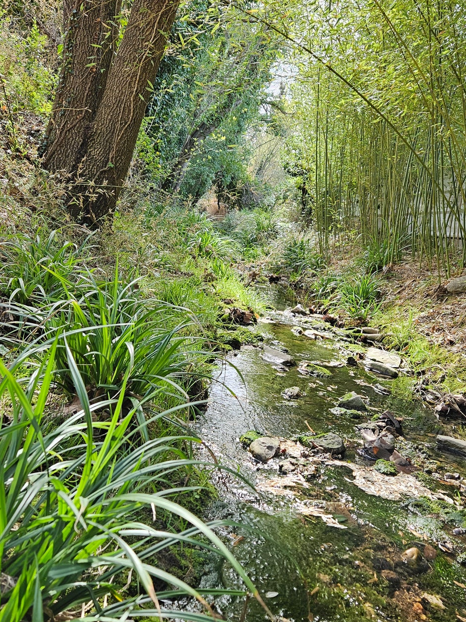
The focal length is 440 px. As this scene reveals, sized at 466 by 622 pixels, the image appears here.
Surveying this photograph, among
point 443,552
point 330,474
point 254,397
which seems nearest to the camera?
point 443,552

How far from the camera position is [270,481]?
1.76 metres

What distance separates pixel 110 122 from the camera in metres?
3.26

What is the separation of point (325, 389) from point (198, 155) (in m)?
6.72

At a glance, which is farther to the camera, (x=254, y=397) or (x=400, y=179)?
(x=400, y=179)

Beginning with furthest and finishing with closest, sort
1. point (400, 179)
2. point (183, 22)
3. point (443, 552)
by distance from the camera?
point (183, 22) > point (400, 179) > point (443, 552)

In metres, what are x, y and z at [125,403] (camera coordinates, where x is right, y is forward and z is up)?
(-0.39, 1.59, -0.34)

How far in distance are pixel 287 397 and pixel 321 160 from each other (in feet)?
22.8

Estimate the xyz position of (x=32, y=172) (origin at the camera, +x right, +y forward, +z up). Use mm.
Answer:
(-1289, 2972, 886)

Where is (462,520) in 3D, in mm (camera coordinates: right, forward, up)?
(916, 1645, -834)

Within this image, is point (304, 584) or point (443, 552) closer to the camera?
point (304, 584)

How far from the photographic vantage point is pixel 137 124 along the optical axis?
10.9 feet

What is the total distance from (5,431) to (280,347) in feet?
9.94

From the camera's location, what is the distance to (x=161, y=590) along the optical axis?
1.10 metres

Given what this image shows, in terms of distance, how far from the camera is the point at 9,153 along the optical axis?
9.80ft

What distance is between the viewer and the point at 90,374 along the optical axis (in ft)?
5.11

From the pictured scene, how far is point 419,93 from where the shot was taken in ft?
12.4

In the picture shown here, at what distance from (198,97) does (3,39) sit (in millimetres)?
3592

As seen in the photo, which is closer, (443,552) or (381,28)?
(443,552)

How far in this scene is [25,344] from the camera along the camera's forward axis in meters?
1.41

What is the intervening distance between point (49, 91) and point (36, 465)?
3.91m

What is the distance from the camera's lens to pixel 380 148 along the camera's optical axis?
5.91m

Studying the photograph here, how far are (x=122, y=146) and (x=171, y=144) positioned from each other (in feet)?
14.9
